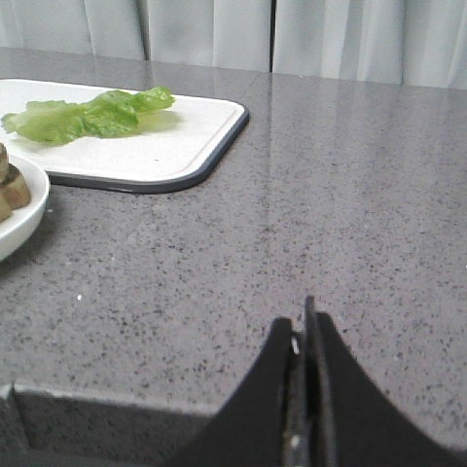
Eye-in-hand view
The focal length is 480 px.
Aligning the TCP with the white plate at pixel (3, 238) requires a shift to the left.
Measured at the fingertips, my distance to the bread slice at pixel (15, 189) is 26.4 centimeters.
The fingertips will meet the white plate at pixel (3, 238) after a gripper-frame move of 15.3 centimeters left, 2.4 centimeters down and 13.0 centimeters forward.
